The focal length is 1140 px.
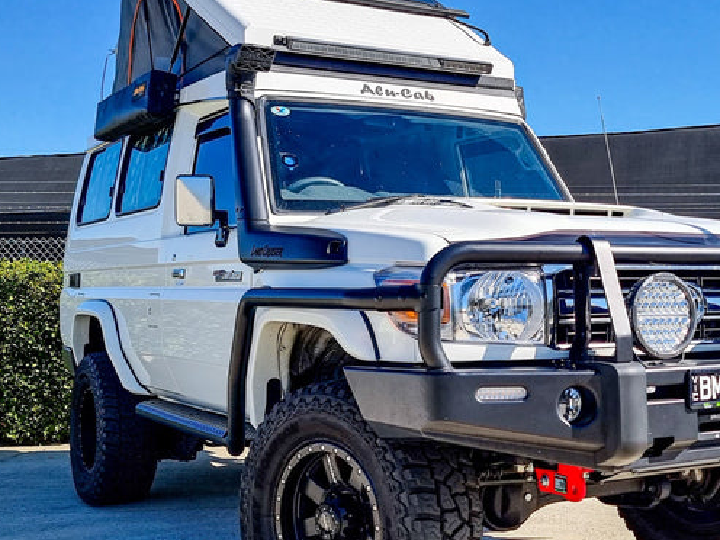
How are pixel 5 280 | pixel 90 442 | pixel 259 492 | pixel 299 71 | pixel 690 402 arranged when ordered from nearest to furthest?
pixel 690 402 → pixel 259 492 → pixel 299 71 → pixel 90 442 → pixel 5 280

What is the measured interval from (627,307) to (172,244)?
8.92ft

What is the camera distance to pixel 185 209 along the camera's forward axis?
15.7ft

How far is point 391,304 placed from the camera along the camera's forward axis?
3.64 metres

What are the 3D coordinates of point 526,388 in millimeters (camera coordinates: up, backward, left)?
(-359, -3420, -504)

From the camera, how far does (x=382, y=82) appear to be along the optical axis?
537cm

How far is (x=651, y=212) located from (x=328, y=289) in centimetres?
168

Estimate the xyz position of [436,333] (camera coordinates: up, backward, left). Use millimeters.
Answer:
(-193, -3470, -234)

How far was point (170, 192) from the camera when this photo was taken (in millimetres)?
5777

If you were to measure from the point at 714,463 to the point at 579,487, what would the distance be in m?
0.45

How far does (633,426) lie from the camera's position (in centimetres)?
330

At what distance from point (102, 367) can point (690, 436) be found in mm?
4120

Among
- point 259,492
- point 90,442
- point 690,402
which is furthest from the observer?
point 90,442

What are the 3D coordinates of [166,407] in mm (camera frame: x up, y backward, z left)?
(-703, -5953, 989)

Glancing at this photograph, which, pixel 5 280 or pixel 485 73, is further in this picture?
pixel 5 280

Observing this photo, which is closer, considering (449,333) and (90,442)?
(449,333)

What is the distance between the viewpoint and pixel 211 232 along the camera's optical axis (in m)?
5.16

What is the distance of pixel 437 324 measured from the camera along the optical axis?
11.4ft

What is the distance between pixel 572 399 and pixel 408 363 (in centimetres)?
56

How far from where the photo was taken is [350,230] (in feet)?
13.6

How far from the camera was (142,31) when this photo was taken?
6.60 m

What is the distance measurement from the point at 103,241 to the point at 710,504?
12.5 feet

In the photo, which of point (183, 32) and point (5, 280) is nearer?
point (183, 32)
